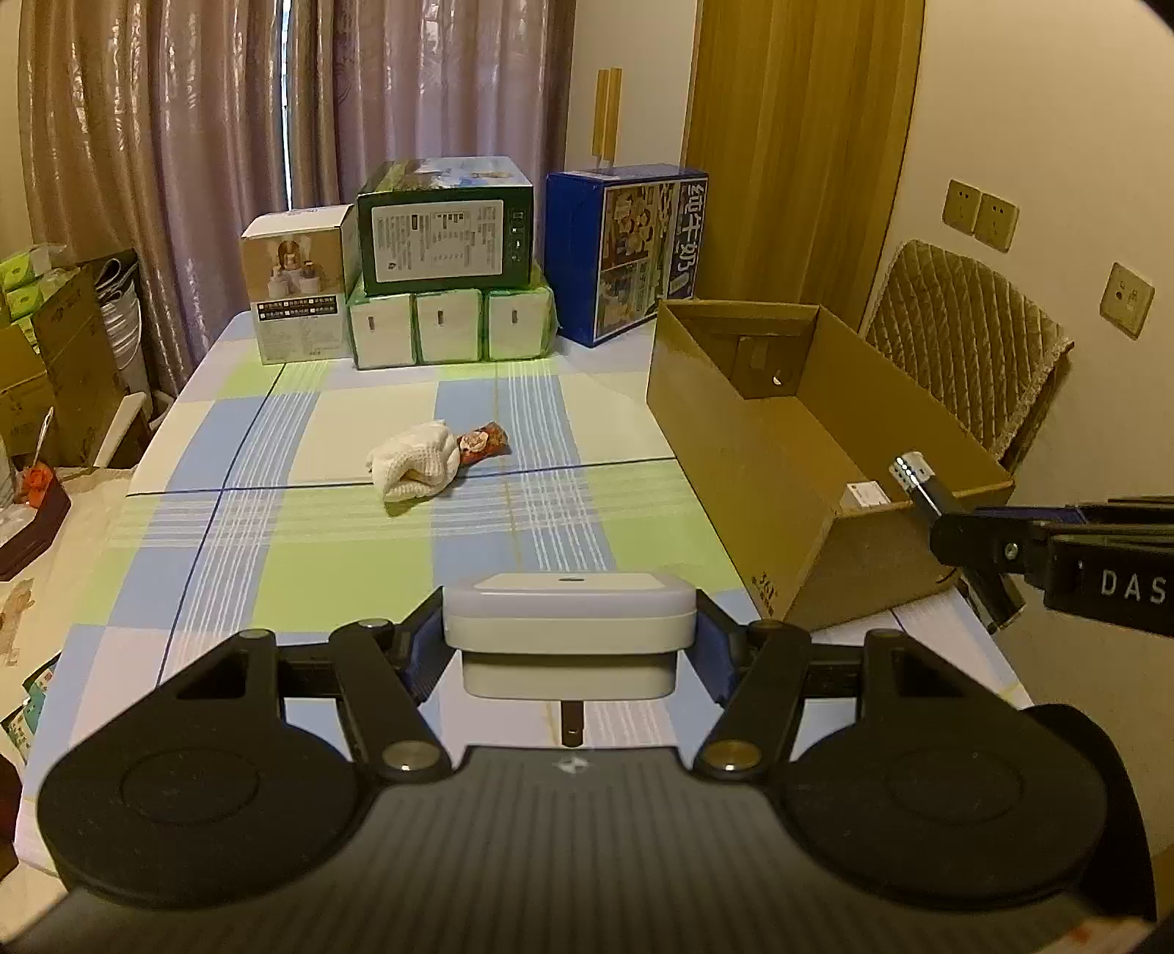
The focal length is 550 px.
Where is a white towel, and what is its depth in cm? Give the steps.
Location: (417, 461)
Edge pixels: (400, 433), (431, 494)
Size in the image = sqrt((431 - 400)^2 + (494 - 433)^2) = 68 px
Real size: about 6.2 cm
Depth = focal length * real size / size in the image = 550 * 6.2 / 68 = 50.1 cm
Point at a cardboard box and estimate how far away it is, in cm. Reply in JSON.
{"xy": [776, 409], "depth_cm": 63.8}
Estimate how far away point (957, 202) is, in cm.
74.8
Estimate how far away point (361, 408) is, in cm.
58.6
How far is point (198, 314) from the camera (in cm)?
139.7
